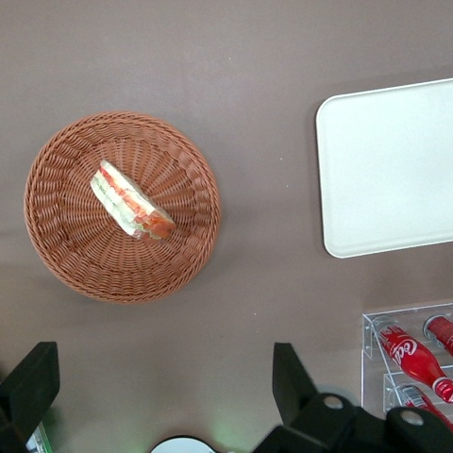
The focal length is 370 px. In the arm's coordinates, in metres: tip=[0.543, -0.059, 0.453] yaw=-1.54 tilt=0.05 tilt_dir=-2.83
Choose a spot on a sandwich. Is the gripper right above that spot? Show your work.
Sandwich: pixel (129, 200)
Going straight down, the gripper lands at: (182, 205)
Error right in the picture ≈ -0.070 m
Error up in the picture ≈ 0.022 m
Picture right, in the arm's axes = (cos(yaw), sin(yaw)) = (cos(-1.54), sin(-1.54)) = (0.031, -1.000)
Picture up, in the arm's axes = (-sin(yaw), cos(yaw)) = (1.000, 0.031)
Move = error right * picture right + error up * picture up = -0.070 * (0.031, -1.000) + 0.022 * (1.000, 0.031) = (0.020, 0.071) m
Target = tip + move = (0.543, -0.059) + (0.020, 0.071) = (0.563, 0.012) m
Length of the move = sqrt(0.020^2 + 0.071^2) = 0.074 m
Lined up (within 0.02 m)? 0.074 >= 0.02, so no
